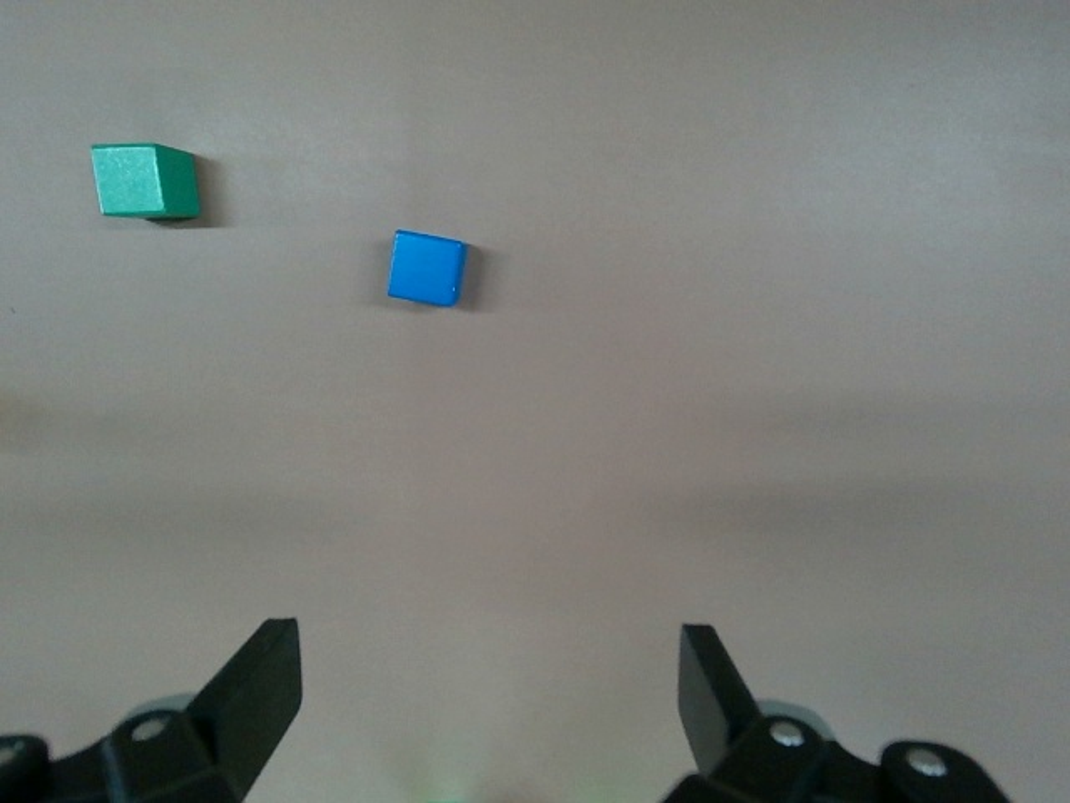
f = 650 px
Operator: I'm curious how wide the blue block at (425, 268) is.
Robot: 2in
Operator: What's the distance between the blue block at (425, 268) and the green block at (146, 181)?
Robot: 8in
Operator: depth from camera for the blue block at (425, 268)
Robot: 19in
